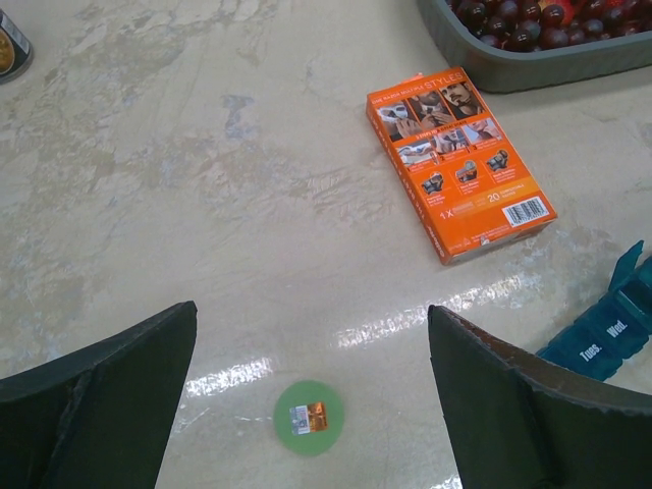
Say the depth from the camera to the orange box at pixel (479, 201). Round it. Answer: 33cm.
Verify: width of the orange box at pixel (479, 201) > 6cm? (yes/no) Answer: Yes.
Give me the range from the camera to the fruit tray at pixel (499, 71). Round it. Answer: 36cm.
